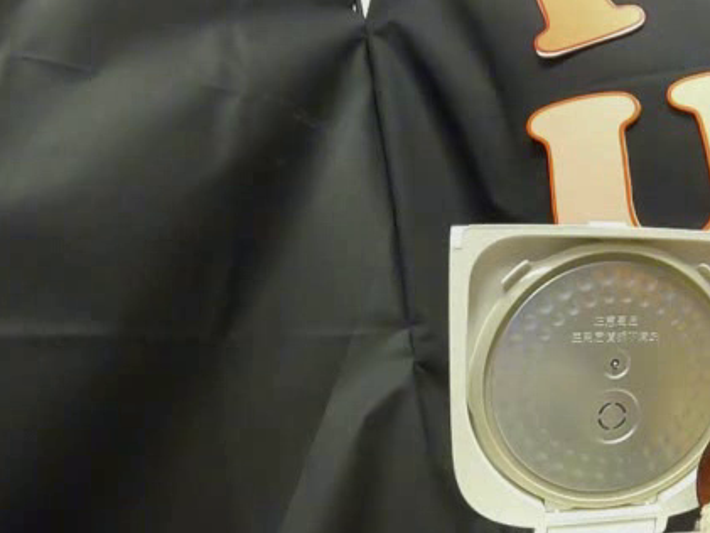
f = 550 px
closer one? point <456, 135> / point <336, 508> point <336, 508>
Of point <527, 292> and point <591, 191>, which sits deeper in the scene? point <591, 191>
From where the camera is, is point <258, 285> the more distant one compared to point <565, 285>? yes
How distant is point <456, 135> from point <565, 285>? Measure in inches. 25.3
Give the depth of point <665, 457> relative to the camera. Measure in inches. 13.8
